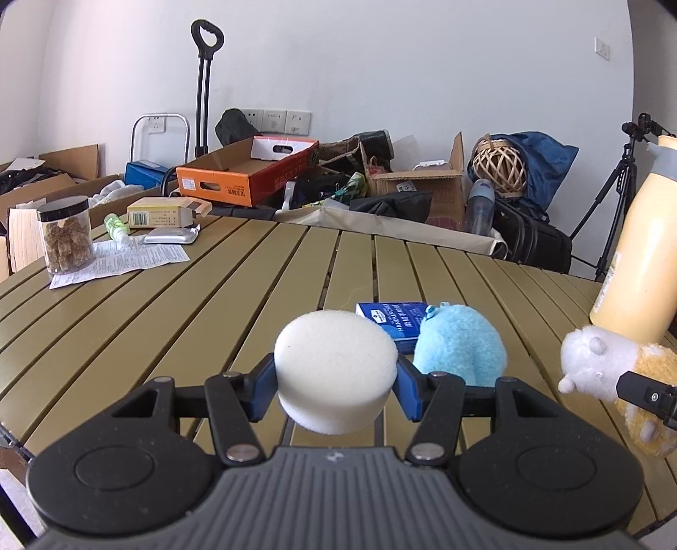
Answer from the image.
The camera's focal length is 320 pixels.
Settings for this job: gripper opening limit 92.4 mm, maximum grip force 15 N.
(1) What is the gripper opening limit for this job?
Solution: The gripper opening limit is 92.4 mm.
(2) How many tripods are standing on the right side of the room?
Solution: There is one tripod.
(3) How much distance separates the camera from the small green bottle at (116, 226)? (Unit: meters)
Solution: 0.422
(4) Range to the light blue plush toy at (459, 347)? (Unit: meters)
Solution: 0.225
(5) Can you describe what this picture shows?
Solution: A gripper holds a round white item above a slatted table with soft toys, a jar and small packages on it, while boxes and bags are piled up behind by a pale wall.
